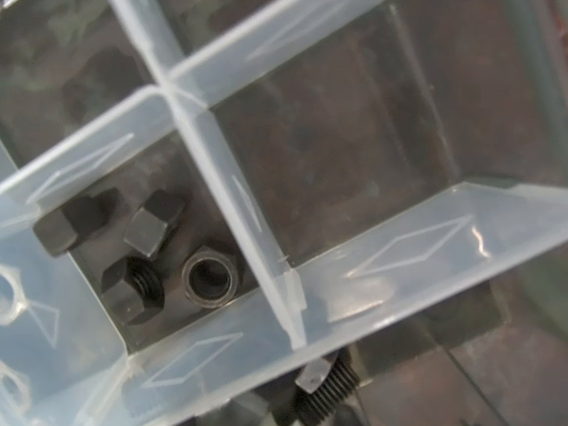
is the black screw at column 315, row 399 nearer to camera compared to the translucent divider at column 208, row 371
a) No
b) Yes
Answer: a
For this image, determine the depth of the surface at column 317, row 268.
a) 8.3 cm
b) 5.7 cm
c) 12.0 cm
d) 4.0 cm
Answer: c
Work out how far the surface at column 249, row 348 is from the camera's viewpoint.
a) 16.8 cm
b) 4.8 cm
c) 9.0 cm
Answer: c
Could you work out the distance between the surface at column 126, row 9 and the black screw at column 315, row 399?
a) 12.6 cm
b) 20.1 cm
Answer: a
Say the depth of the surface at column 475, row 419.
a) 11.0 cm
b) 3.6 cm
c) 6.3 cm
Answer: a
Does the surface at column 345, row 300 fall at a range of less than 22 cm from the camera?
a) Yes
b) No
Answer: a
